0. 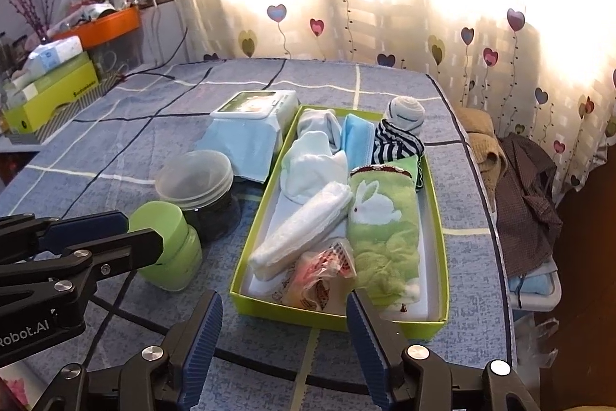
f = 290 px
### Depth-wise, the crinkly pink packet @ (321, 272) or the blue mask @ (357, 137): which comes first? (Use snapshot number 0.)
the crinkly pink packet

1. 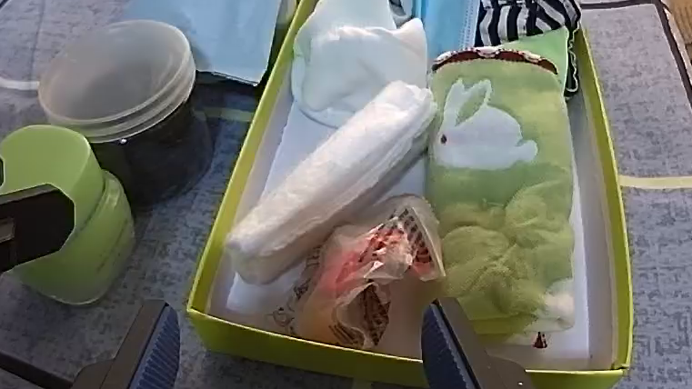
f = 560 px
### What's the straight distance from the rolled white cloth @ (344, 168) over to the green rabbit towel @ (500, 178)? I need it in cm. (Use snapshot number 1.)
5.7 cm

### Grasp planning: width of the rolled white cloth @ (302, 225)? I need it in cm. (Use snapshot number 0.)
2.9 cm

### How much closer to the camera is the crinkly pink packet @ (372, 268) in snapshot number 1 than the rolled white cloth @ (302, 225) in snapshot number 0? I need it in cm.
3.6 cm

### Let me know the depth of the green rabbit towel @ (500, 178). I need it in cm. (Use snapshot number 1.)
19.6 cm

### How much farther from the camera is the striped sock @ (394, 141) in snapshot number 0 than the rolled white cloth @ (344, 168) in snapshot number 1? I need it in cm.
8.6 cm

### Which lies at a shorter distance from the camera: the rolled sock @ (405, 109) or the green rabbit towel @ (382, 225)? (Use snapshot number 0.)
the green rabbit towel

